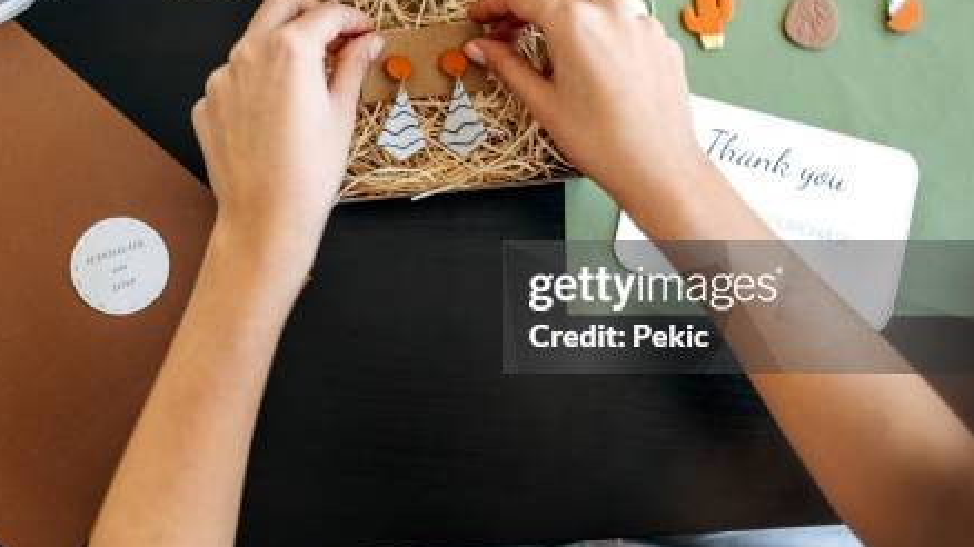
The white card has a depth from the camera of 778 mm.
